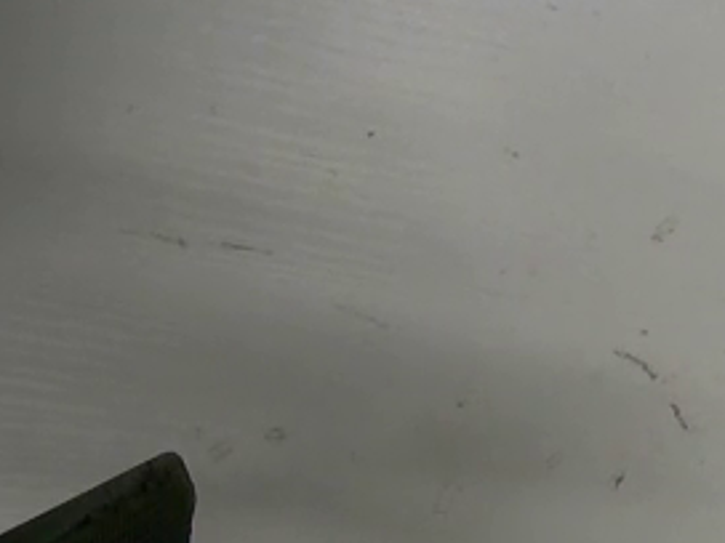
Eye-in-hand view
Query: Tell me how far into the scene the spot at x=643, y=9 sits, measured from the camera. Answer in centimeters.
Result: 26.7
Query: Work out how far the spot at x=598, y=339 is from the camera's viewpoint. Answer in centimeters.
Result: 28.7
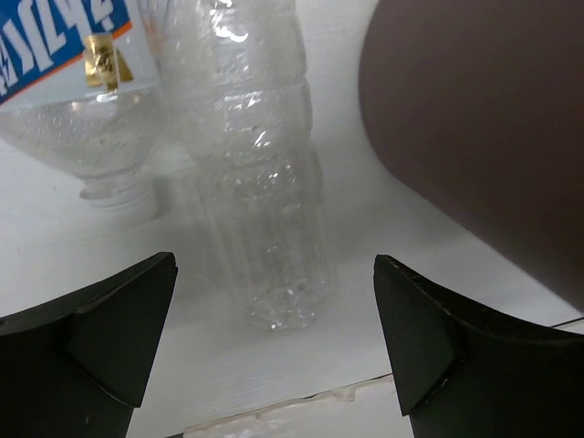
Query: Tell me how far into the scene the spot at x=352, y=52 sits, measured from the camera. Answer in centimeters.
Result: 19.6
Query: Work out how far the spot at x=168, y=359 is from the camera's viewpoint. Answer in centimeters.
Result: 25.3
